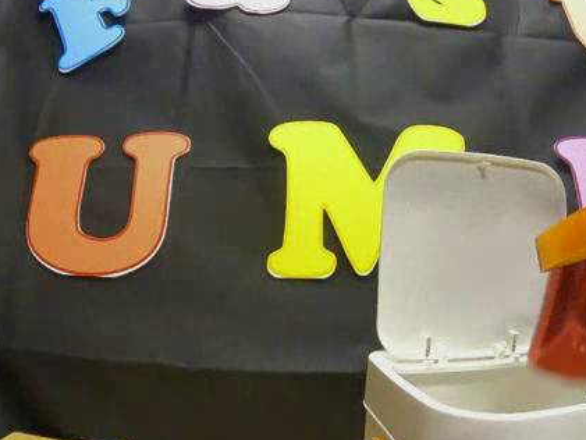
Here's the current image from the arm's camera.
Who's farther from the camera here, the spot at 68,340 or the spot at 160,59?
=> The spot at 160,59 is more distant.
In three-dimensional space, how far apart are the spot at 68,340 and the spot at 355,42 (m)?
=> About 0.783 metres.
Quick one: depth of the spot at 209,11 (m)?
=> It's roughly 0.796 metres from the lens.
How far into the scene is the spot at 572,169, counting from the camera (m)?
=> Roughly 0.706 metres from the viewpoint.
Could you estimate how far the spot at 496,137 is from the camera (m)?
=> The camera is 0.747 metres from the spot at 496,137.
